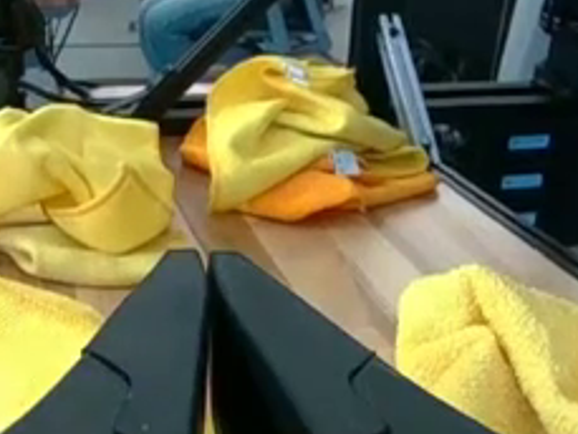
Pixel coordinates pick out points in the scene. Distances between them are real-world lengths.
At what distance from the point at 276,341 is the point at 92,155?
1.545ft

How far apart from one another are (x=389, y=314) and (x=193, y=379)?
17.37 inches

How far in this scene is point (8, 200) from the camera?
1.636 feet

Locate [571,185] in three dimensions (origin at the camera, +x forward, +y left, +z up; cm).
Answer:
(96.0, -30.1, 3.7)

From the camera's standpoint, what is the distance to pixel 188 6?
2762 mm

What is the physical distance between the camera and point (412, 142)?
747 millimetres

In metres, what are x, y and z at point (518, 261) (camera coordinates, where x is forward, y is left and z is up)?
(0.587, -0.149, -0.028)

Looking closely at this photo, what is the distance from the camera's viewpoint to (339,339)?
0.081 m

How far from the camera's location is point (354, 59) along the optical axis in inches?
31.88

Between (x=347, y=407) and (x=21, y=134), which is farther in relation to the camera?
(x=21, y=134)

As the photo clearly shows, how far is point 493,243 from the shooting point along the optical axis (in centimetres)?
60.9

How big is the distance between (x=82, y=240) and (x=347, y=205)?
209 mm

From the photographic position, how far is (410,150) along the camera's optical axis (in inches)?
28.10

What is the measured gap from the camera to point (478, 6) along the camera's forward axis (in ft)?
8.842

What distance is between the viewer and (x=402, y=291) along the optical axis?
0.533 meters

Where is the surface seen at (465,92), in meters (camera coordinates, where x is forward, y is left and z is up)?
(0.903, -0.181, 0.133)

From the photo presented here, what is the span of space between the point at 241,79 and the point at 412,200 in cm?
16.7

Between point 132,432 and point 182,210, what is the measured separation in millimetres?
555
